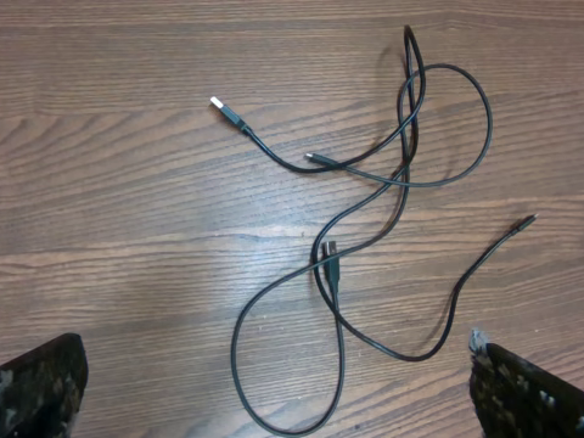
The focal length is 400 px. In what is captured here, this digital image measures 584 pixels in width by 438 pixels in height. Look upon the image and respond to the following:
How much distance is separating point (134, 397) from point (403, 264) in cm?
27.7

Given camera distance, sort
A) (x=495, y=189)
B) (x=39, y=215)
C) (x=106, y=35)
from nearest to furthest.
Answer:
(x=39, y=215), (x=106, y=35), (x=495, y=189)

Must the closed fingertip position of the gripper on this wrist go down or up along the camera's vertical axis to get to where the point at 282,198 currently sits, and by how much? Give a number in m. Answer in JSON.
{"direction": "up", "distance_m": 0.053}

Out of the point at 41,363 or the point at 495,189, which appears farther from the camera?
the point at 495,189

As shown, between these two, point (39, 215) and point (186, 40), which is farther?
point (186, 40)

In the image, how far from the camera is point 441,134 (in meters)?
0.43

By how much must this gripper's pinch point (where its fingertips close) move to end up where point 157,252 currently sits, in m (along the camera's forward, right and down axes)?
(0.262, -0.120, -0.003)

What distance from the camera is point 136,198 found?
0.36 meters

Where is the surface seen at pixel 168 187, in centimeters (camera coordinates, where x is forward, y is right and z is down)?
(36.7, -11.5, -2.9)

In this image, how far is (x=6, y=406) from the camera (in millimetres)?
67

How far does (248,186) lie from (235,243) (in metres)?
0.06

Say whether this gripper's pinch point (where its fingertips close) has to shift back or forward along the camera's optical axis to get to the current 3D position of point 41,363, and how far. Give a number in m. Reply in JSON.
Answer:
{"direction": "back", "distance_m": 0.018}

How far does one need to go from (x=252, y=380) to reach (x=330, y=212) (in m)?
0.17

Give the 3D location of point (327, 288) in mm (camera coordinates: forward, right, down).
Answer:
(385, 35, 68)

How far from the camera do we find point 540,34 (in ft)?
1.55

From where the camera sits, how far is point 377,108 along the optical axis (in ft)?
1.37

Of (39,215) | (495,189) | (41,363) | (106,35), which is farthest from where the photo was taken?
(495,189)

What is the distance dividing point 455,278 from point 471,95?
20.4 centimetres

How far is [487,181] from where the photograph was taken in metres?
0.43

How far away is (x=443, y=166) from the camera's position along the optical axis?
1.390ft

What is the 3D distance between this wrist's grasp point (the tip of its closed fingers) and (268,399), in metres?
0.29

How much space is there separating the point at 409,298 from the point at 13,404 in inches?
14.55

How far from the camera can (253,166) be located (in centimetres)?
38.5

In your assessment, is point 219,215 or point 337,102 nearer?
point 219,215

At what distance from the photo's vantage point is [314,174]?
39.5 centimetres

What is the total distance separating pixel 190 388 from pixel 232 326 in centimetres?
6.4

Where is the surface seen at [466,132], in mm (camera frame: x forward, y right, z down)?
(435, 191, -95)
